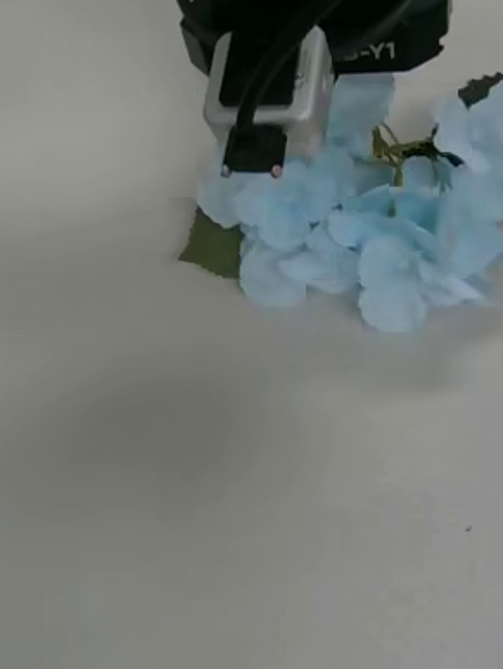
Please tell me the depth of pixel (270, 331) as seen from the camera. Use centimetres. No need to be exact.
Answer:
37 cm.
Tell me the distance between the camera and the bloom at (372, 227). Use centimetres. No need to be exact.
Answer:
32 cm.
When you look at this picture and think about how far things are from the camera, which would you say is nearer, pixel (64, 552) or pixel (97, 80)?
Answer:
Pixel (64, 552).
